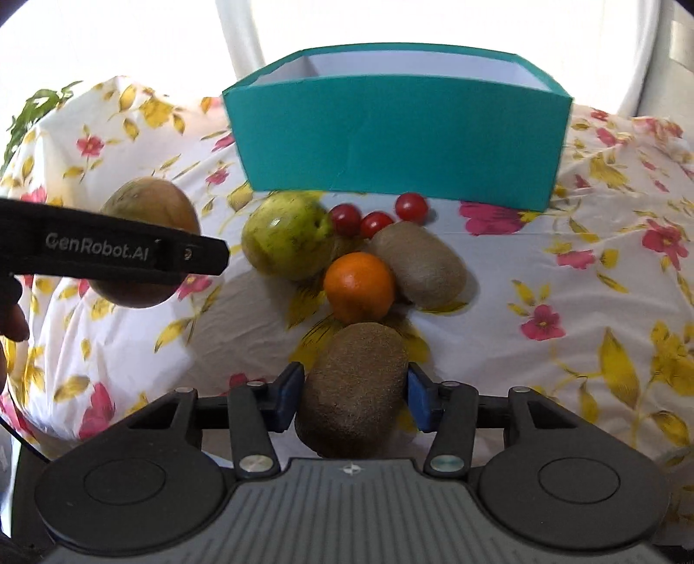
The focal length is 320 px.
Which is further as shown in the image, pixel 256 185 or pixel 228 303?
pixel 256 185

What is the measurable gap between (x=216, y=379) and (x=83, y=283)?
0.686ft

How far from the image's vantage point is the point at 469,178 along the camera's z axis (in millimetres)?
243

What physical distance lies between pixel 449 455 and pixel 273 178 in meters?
0.286

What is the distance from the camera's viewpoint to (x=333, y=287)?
17.8cm

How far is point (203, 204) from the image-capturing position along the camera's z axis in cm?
30.5

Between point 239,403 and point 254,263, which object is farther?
point 254,263

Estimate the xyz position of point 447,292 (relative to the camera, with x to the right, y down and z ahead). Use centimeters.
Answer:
(5.3, 0.0, 17.6)

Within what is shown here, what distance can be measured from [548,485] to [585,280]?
0.682 ft

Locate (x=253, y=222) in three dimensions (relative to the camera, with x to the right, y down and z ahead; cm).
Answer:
(-6.1, -4.4, 19.3)

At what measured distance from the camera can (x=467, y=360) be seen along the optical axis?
172 mm

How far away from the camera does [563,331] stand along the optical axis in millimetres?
174

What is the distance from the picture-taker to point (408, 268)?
0.181 meters

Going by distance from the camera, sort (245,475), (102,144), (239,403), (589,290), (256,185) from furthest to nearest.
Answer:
(102,144) > (256,185) > (589,290) > (239,403) > (245,475)

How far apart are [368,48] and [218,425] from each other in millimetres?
437

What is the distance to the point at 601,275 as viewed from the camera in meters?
0.195

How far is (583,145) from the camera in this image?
13.12 inches

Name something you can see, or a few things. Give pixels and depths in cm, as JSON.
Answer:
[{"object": "teal box", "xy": [399, 134], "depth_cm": 22.7}, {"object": "green apple", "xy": [286, 236], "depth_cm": 18.1}, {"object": "kiwi", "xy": [354, 385], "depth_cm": 10.9}]
